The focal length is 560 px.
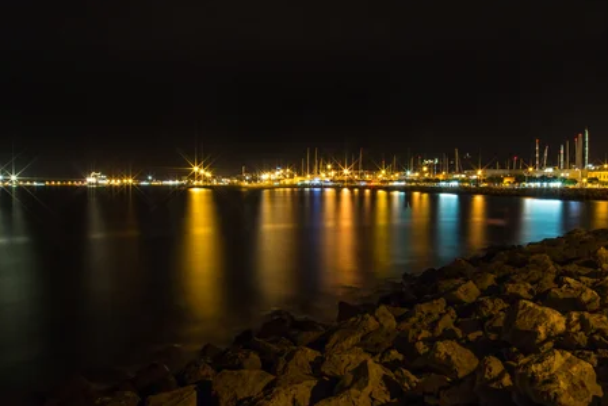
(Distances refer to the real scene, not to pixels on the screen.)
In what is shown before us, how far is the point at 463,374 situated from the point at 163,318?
814cm

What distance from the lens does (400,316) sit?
8705 millimetres

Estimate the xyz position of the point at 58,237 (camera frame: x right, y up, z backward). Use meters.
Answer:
(-12.75, -1.82, -29.28)

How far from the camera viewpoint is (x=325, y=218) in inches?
1606

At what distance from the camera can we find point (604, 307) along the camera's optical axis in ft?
24.0

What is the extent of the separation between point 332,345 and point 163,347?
4.19 meters

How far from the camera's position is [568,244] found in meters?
16.3

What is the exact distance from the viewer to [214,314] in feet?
40.0

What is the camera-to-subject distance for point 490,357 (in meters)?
4.85

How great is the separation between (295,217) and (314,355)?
36.4m

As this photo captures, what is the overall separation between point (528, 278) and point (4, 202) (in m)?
76.2

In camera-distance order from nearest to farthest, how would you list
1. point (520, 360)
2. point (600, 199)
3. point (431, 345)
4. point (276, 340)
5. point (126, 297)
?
point (520, 360) → point (431, 345) → point (276, 340) → point (126, 297) → point (600, 199)

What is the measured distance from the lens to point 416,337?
22.1ft

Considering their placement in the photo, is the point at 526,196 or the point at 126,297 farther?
the point at 526,196

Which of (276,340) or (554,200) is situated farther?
(554,200)

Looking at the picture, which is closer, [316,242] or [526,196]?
[316,242]

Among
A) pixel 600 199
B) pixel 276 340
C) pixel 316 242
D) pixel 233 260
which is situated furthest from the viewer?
pixel 600 199

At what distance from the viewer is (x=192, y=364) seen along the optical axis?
691cm

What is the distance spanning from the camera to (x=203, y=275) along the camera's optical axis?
1719cm

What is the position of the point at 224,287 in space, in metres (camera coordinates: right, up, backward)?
(-2.19, -2.33, -15.25)

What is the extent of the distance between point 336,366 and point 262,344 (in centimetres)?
218

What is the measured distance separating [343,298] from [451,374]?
8826 mm

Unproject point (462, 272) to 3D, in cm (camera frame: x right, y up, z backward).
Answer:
(367, -162, -1271)
